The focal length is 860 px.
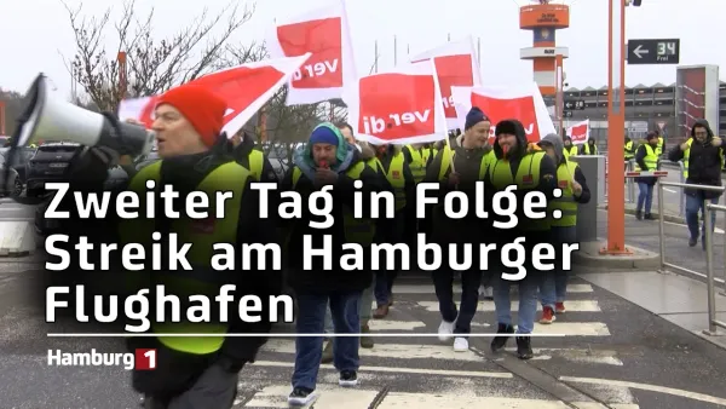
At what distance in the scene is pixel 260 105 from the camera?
207 inches

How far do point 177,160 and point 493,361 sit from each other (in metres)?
3.90

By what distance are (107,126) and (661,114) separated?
222 ft

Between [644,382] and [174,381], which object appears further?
[644,382]

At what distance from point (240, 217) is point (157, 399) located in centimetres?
72

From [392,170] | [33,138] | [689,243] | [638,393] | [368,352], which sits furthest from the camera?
[689,243]

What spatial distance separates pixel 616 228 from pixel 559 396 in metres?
5.70

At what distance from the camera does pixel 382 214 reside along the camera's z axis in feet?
20.8

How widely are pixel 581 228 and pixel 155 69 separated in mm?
6659

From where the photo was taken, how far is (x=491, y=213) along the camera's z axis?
6340mm

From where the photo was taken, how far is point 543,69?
219 ft

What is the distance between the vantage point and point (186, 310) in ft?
9.99

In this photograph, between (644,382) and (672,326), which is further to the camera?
(672,326)

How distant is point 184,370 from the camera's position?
3.03 metres

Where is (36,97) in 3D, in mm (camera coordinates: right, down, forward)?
(-1042, -342, 2754)

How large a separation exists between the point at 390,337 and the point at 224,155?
14.0 ft

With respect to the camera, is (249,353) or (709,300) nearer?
(249,353)

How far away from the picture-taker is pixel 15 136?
2.76 m

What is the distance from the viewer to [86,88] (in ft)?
41.6

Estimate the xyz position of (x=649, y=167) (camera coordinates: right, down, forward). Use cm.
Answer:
(544, -70, 1639)

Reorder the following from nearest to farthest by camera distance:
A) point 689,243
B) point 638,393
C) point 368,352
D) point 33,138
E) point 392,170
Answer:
point 33,138, point 638,393, point 368,352, point 392,170, point 689,243

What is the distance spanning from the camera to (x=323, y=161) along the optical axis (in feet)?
17.6

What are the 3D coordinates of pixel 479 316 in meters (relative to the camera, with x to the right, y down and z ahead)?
(1.09, 1.04, 8.02)
